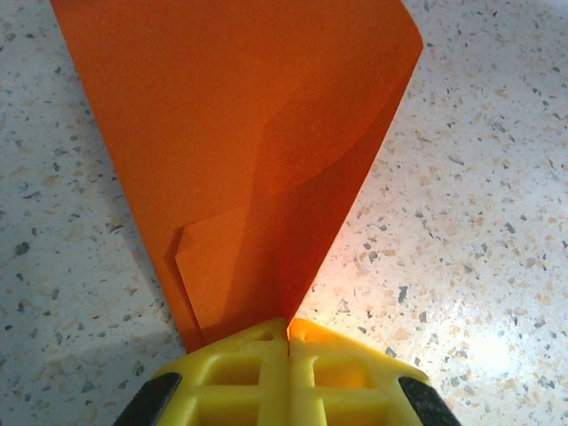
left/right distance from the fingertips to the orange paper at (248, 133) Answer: left: 13 mm
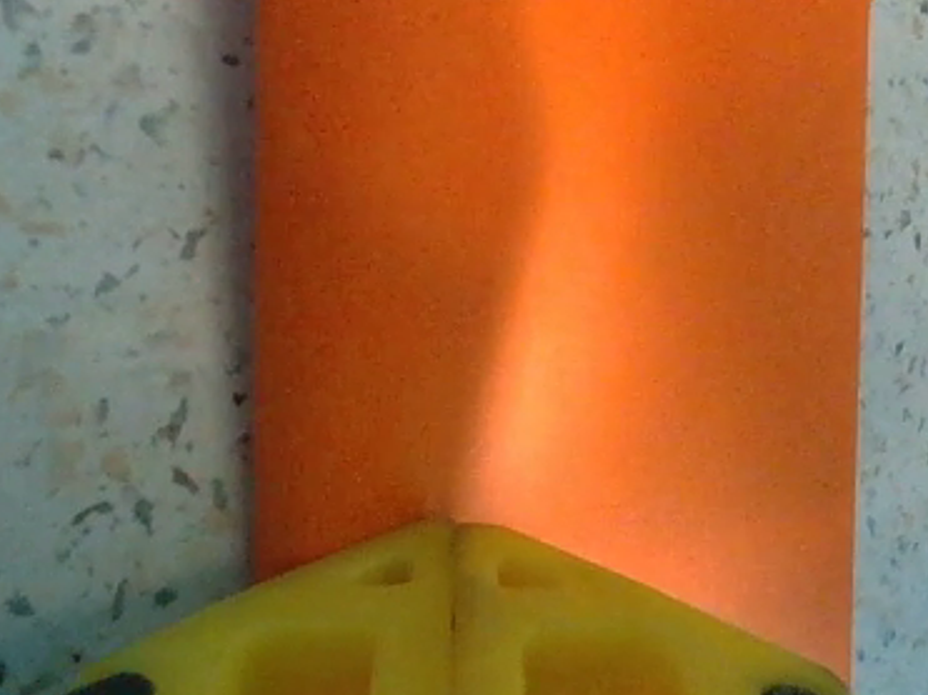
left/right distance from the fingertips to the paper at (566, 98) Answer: right: 11 mm
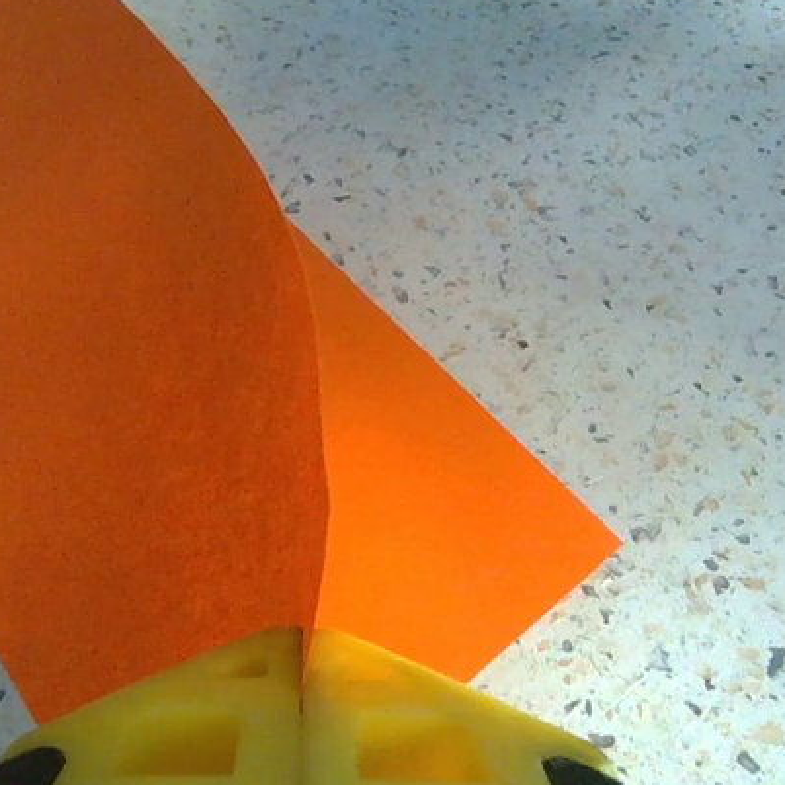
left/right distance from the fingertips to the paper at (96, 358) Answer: left: 42 mm
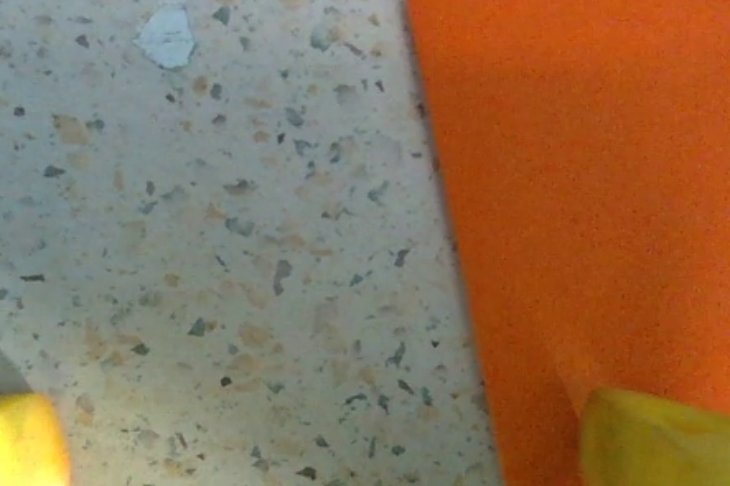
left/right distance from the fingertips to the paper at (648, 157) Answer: right: 49 mm
